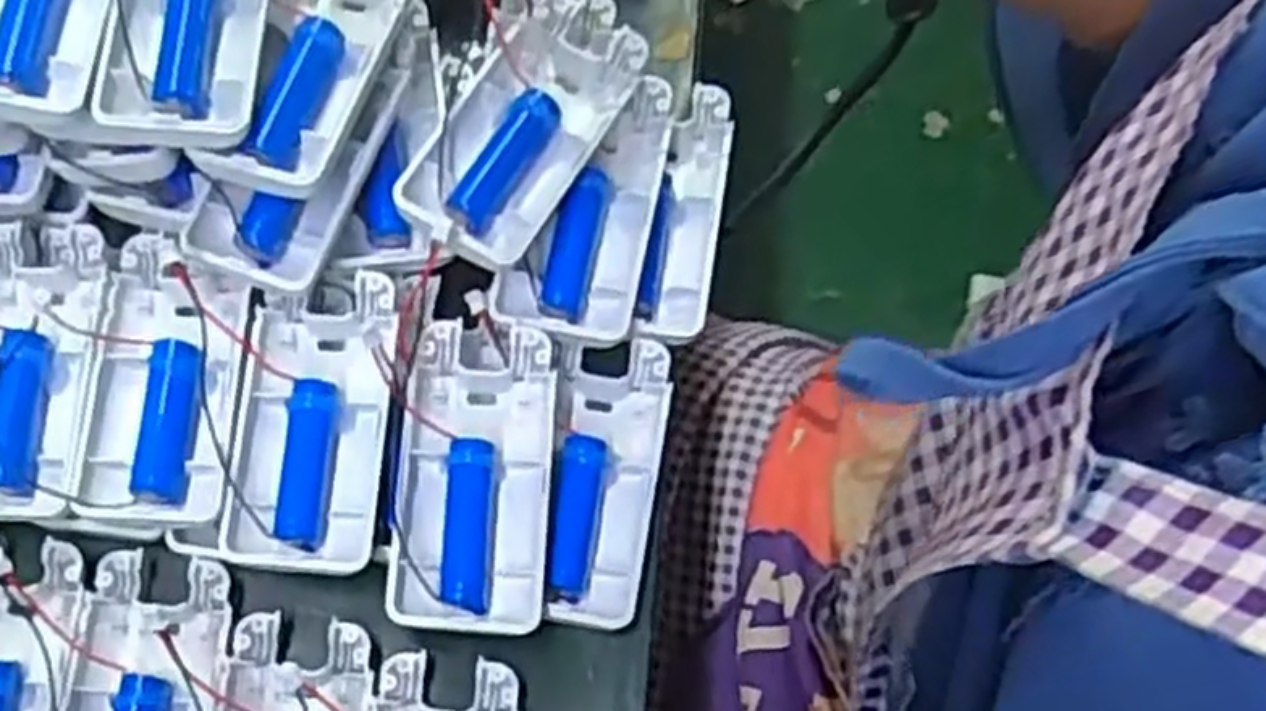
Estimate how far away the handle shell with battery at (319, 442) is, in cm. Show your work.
Endpoints: (360, 272), (324, 574)
Actual span ≈ 9.4 cm
Apparent span = √((360 − 324)² + (574 − 272)²) = 304 px
Focal length ≈ 1200 px
Depth = focal length × actual span ÷ apparent span = 1200 × 9.4 ÷ 304 = 37.1 cm
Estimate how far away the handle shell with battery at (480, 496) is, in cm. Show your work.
Endpoints: (488, 317), (464, 633)
Actual span ≈ 9.7 cm
Apparent span = √((488 − 464)² + (633 − 317)²) = 317 px
Depth = focal length × actual span ÷ apparent span = 1200 × 9.7 ÷ 317 = 36.7 cm
